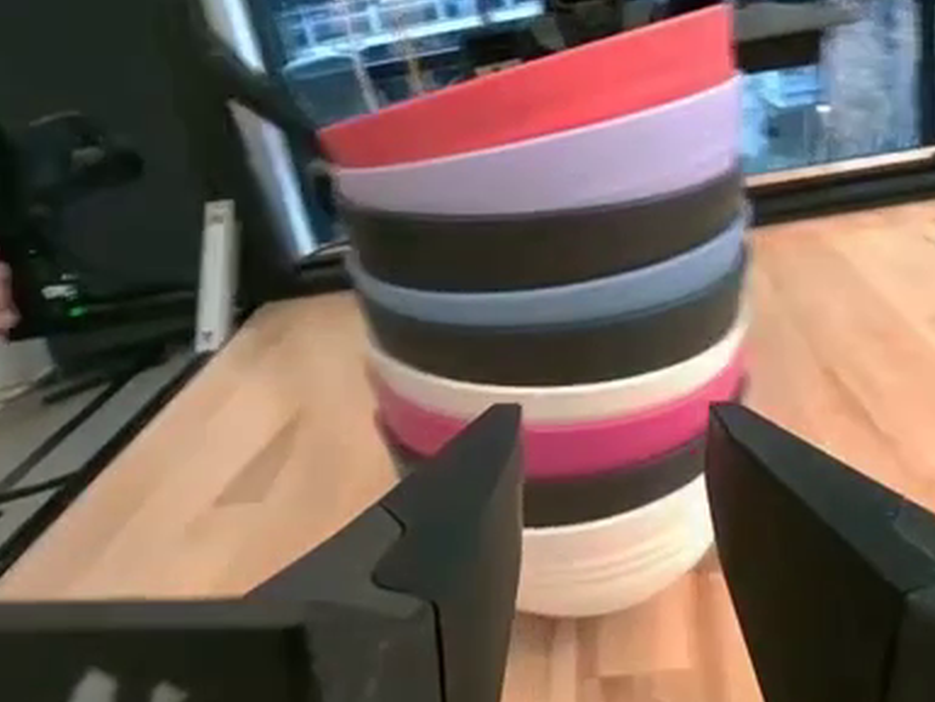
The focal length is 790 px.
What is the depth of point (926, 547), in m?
0.064
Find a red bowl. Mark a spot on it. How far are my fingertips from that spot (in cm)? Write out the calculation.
Where the fingertips would meet: pixel (626, 434), depth ~ 10.9 cm
Red bowl: pixel (661, 64), depth ~ 21.8 cm
Ahead = object depth - fingertip depth = 21.8 - 10.9 = 10.9 cm
Right of the fingertips ~ 2.1 cm
Down from the fingertips ~ -8.4 cm
Straight-line distance = sqrt(ahead**2 + right**2 + down**2) = sqrt(10.9**2 + 2.1**2 + (-8.4)**2) = 13.9 cm
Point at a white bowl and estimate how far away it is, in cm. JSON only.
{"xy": [601, 564], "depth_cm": 26.1}
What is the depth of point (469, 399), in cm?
24.8
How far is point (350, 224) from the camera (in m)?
0.255
